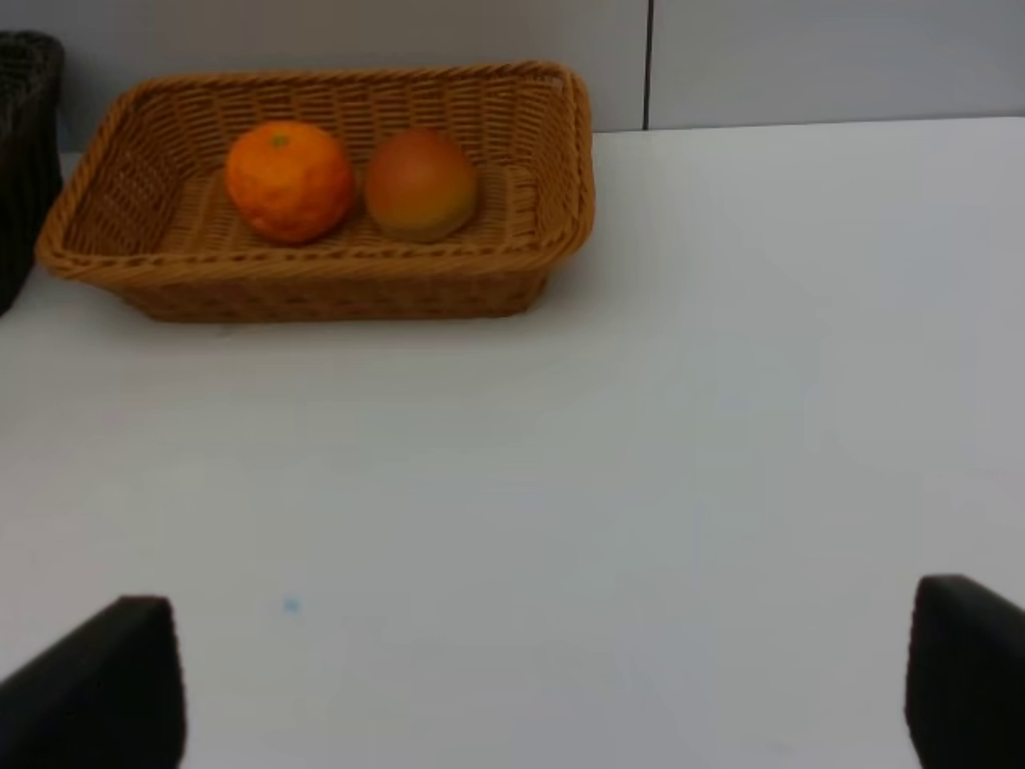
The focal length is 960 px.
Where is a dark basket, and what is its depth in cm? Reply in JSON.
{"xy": [26, 96], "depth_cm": 56.2}
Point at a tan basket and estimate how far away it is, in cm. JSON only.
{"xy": [321, 290], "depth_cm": 53.0}
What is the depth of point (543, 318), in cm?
56.0
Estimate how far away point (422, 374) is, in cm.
53.6
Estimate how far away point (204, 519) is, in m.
0.477
